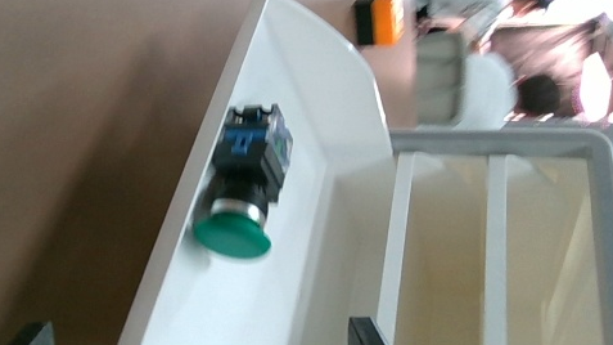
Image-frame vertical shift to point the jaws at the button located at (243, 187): up
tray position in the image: (206, 344)
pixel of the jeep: not visible
